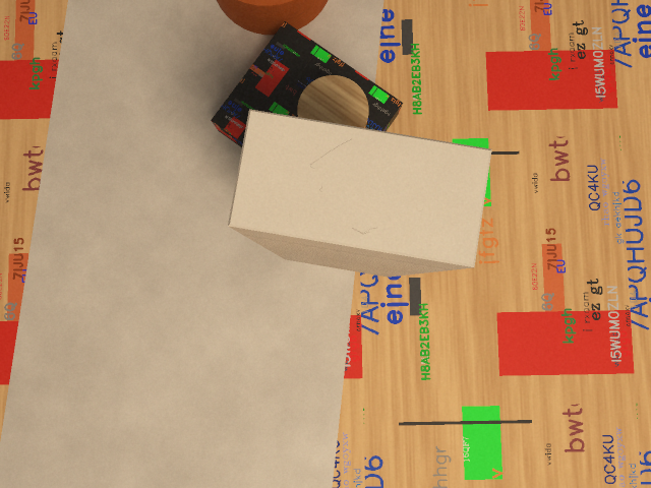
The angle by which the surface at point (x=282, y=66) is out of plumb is 90°.
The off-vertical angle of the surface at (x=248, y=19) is 0°.
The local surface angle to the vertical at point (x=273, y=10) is 1°.
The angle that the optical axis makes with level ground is 86°.
